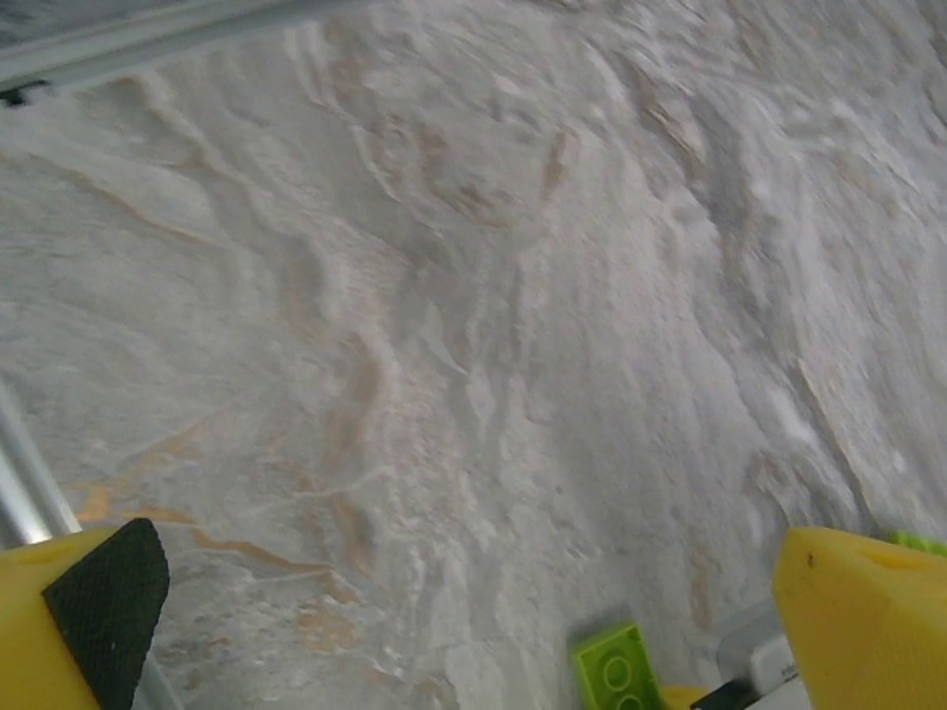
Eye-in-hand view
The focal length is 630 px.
1. I need to line up with the green lego at (611, 661). How far sideways (centimetres)?
Best guess: 6.4cm right.
2. Using the camera on my hand, how far up or down is the green lego at (611, 661) from where I point (centimetres)?
Should be 16.7cm down.
3. How far must you still advance to be level with the green lego at (611, 661) (centimetres)?
Approximately 10.7cm.
